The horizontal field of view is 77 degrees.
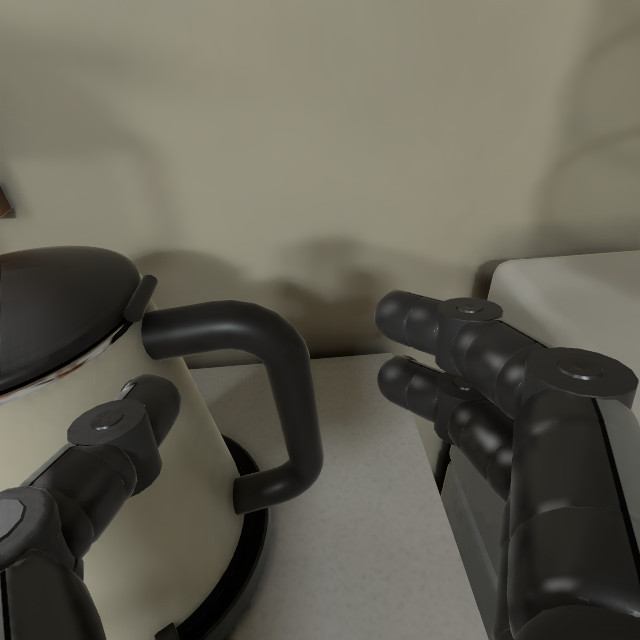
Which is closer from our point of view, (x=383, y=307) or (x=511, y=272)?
(x=383, y=307)

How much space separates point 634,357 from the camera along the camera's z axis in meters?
0.254

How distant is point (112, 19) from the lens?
0.284 metres

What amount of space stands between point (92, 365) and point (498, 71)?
0.357 meters

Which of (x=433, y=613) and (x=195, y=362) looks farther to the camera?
(x=195, y=362)

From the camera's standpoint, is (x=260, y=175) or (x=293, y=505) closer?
(x=293, y=505)

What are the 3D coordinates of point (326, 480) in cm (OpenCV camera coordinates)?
(0.5, 13.5, 33.7)

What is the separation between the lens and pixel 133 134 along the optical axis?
1.074 ft

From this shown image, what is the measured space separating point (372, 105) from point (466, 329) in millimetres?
292

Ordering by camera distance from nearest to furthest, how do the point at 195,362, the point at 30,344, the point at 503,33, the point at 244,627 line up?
1. the point at 30,344
2. the point at 244,627
3. the point at 503,33
4. the point at 195,362

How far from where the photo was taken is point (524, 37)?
1.011 ft

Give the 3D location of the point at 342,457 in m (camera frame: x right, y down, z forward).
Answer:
(0.020, 0.122, 0.355)

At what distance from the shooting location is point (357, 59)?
0.309 meters

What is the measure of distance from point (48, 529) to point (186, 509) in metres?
0.149

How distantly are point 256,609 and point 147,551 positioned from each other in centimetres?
11.0

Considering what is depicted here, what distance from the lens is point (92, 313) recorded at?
6.29 inches

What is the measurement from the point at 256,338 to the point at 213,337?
19mm

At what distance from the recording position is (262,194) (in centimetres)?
36.4

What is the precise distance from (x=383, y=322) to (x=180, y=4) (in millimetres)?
300

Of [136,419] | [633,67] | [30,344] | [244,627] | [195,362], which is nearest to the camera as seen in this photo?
[136,419]

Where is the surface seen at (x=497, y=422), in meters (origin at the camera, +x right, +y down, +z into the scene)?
(0.043, 0.025, 0.097)

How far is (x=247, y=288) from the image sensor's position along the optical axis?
0.420 m

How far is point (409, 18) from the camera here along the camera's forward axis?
0.296 m
